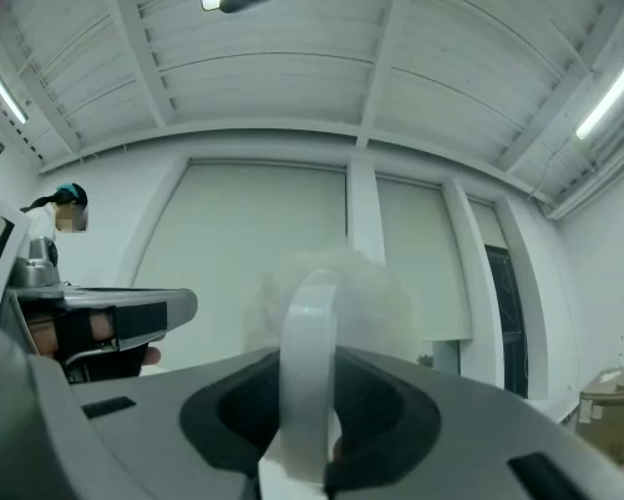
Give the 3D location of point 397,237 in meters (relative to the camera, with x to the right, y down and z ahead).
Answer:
(0.680, -0.101, 1.401)

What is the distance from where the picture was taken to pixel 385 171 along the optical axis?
1607 millimetres

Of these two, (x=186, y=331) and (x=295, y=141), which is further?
(x=295, y=141)

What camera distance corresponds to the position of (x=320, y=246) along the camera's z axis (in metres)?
1.338

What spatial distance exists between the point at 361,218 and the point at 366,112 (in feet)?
2.824

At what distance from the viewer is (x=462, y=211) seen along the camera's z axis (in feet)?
4.471

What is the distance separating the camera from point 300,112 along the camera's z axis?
1.457m

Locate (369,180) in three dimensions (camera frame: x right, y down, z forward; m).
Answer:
(0.462, -0.568, 1.434)

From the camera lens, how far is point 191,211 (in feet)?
4.547

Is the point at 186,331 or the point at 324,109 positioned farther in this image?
the point at 324,109

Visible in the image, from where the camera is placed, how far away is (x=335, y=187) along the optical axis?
156.6 centimetres

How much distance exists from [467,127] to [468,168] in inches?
18.53

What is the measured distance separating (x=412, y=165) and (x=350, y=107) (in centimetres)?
74.6

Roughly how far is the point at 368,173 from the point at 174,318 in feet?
5.271

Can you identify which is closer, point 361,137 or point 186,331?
point 186,331

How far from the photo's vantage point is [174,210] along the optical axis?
138.4 centimetres

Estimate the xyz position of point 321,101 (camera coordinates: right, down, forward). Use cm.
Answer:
(7.7, -125.2, 135.0)

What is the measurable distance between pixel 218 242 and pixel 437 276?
1688 millimetres

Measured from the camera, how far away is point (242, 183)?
5.011 ft

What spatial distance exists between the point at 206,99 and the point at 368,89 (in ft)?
4.603

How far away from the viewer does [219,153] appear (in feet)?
5.180
